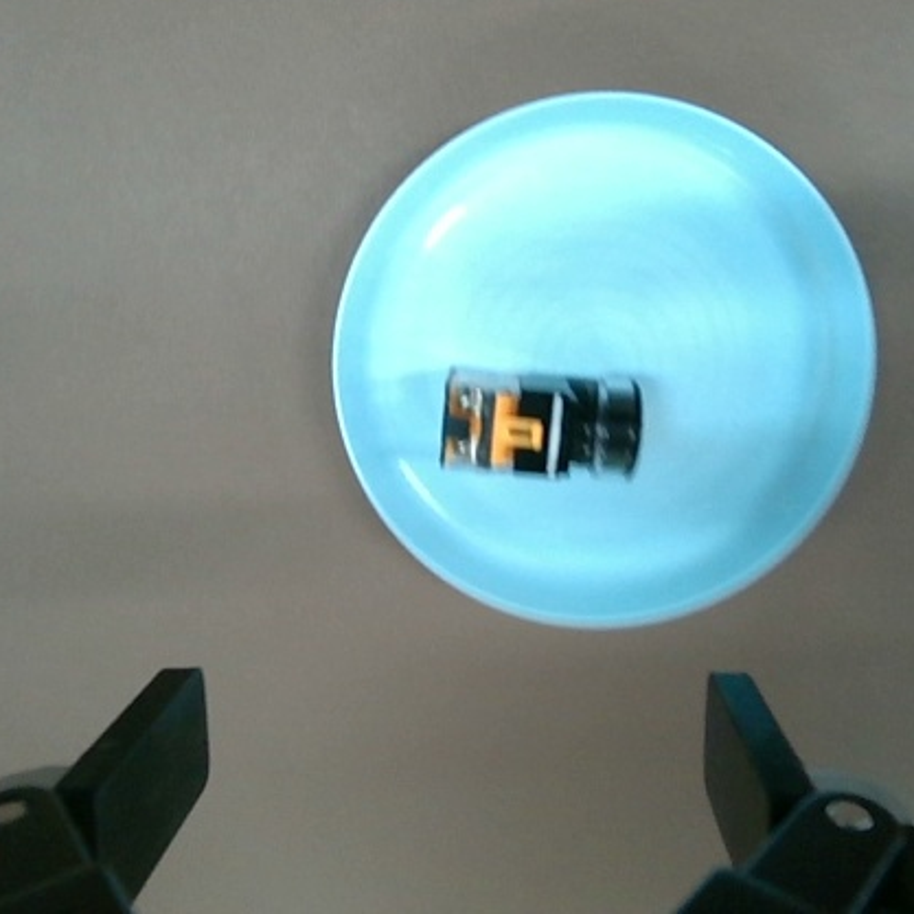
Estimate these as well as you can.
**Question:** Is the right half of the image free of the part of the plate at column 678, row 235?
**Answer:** no

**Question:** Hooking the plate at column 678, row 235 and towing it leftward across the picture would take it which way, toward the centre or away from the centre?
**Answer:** toward the centre

